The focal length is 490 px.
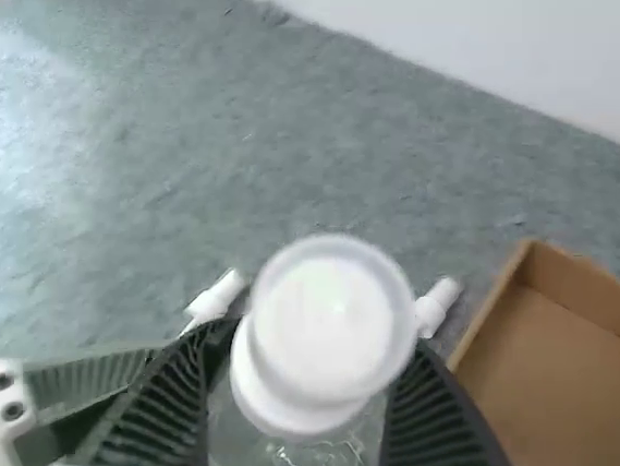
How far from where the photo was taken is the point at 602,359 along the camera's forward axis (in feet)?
1.224

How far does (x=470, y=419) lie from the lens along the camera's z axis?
0.296ft

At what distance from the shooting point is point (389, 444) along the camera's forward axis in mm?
90

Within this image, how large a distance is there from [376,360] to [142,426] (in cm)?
4.4

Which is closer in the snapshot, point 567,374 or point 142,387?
point 142,387

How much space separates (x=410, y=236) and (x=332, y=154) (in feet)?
0.408

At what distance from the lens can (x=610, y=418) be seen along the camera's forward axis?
0.353 metres

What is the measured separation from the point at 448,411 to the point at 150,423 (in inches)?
2.19

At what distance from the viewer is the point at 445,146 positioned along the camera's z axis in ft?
1.681

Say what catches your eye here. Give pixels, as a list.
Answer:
- clear bottle (320, 463)

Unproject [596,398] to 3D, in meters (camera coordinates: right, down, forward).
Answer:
(0.216, 0.125, 0.361)

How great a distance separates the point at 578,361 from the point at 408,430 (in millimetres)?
345

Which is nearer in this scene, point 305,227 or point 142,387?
point 142,387

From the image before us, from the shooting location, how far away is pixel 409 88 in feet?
1.817

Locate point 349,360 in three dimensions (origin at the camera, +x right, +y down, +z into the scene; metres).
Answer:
(0.007, 0.022, 0.083)

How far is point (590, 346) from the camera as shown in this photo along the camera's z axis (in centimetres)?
37.9

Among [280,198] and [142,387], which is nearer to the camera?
[142,387]

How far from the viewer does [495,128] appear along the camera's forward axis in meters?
0.520
